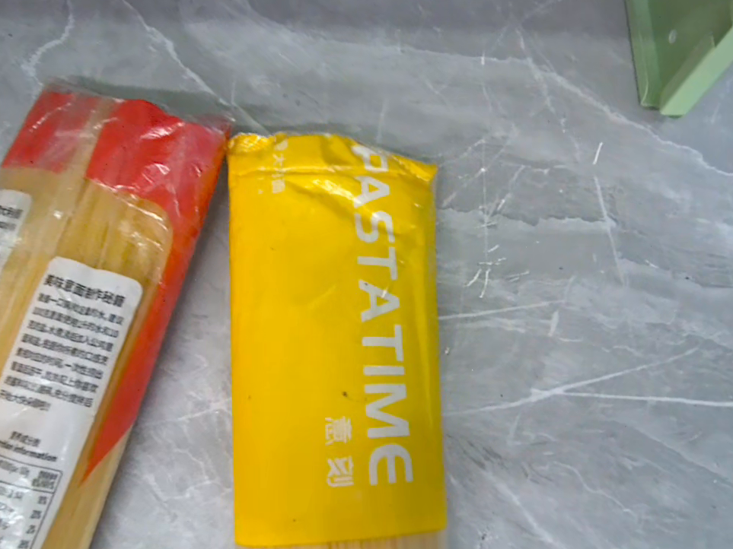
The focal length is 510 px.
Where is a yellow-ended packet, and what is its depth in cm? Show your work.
Location: (336, 328)
Edge pixels: (331, 135), (341, 541)
Span in pixels = sqrt((341 - 331)^2 + (541 - 135)^2) = 406 px
Actual span: about 14.2 cm
Depth = focal length * actual span / span in pixels = 510 * 14.2 / 406 = 17.8 cm
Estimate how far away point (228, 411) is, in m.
0.205
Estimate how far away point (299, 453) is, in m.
0.174
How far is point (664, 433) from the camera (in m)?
0.220
